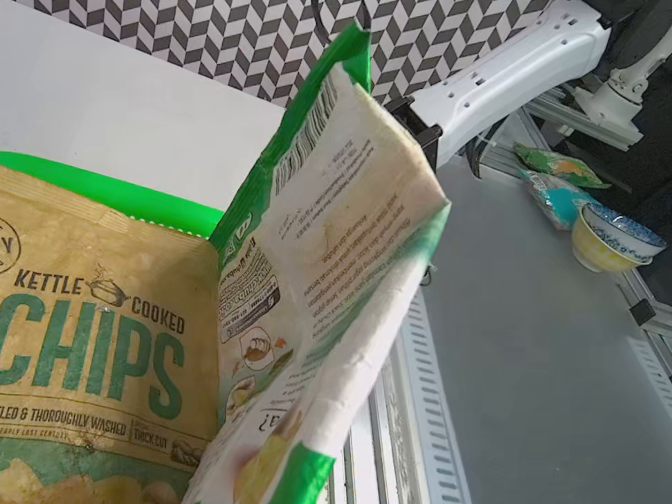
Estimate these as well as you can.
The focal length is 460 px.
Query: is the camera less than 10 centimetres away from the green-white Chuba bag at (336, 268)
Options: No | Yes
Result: No
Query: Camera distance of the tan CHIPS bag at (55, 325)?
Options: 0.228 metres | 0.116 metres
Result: 0.228 metres
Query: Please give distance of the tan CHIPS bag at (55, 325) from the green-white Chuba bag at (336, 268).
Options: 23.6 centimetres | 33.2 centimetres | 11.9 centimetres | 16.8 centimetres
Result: 16.8 centimetres
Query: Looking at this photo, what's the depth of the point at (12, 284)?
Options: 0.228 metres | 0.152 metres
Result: 0.228 metres
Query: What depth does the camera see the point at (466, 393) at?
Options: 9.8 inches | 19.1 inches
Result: 19.1 inches
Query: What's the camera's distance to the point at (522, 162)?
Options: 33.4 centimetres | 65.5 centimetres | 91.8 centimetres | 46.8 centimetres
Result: 91.8 centimetres
